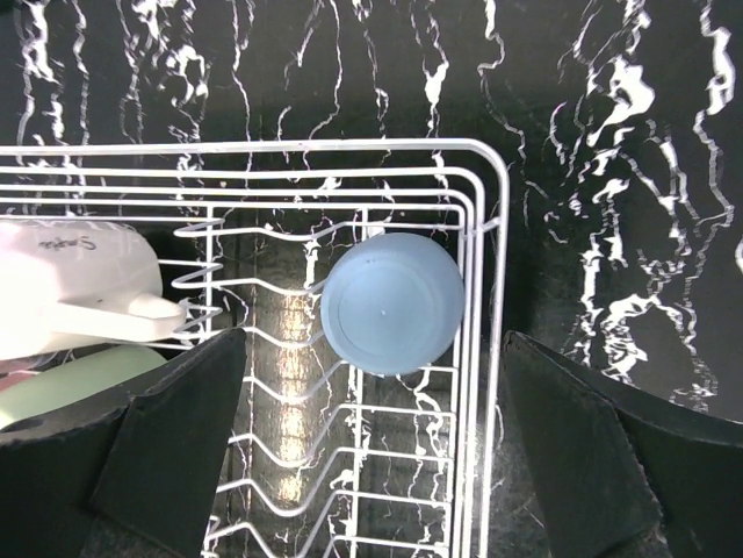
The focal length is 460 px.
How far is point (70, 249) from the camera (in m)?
0.255
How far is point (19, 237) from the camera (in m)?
0.234
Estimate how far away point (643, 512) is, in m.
0.071
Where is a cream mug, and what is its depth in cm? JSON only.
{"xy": [81, 281], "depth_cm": 25.3}
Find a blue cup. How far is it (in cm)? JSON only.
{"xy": [392, 293], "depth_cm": 18.4}
